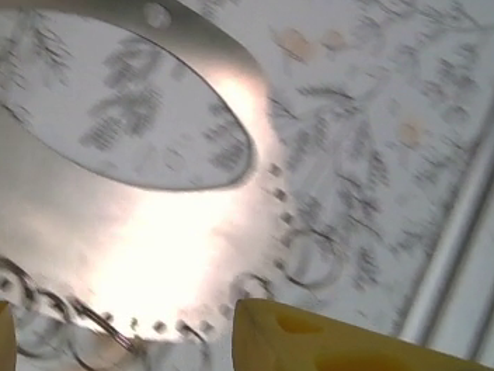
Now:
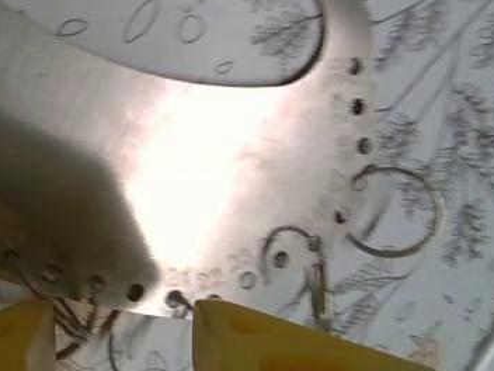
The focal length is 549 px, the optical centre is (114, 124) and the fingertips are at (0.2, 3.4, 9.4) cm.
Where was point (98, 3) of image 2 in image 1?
[119, 151]
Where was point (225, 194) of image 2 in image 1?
[205, 258]
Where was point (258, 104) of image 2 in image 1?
[219, 199]
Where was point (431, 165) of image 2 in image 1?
[333, 225]
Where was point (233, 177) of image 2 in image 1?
[209, 246]
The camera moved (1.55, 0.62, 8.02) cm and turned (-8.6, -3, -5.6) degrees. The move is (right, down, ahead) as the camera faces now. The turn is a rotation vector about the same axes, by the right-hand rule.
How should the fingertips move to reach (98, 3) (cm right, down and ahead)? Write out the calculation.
Match in image 1: (119, 151)
Lens distortion: small
With the camera's turn undone = (119, 151) rotated by (8.6, 3, 5.6) degrees = (149, 70)
Shift in y = 70 - 3 = 67 px
Pixels from centre = 70 - 124 = -54 px
Depth = (focal length * move down - pixels from centre * move ahead) / shift = (549 * 0.62 - (-54) * 8.02) / 67 = (340.38 - (-433.08)) / 67 = 773.46 / 67 = 11.5 cm
Right of the camera = (x - centre x) * depth / focal length = (98 - 114) * 11.5 / 549 = -0.3 cm
Down from the camera = (y - centre y) * depth / focal length = (3 - 124) * 11.5 / 549 = -2.5 cm
From the fingertips = (right, down, depth) - fingertips = (-0.3, -2.5, 11.5) - (0.2, 3.4, 9.4) = (-0.5, -5.9, 2.1) cm
Between the fingers? no
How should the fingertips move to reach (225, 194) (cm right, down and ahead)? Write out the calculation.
Match in image 1: (205, 258)
Lens distortion: small, but there's too little parallax to triangulate reliably
Depth: about 12.6 cm
Right of the camera = (x - centre x) * depth / focal length = (225 - 114) * 12.6 / 549 = 2.5 cm
Down from the camera = (y - centre y) * depth / focal length = (194 - 124) * 12.6 / 549 = 1.6 cm
From the fingertips = (right, down, depth) - fingertips = (2.5, 1.6, 12.6) - (0.2, 3.4, 9.4) = (2.3, -1.8, 3.2) cm
Between the fingers? no
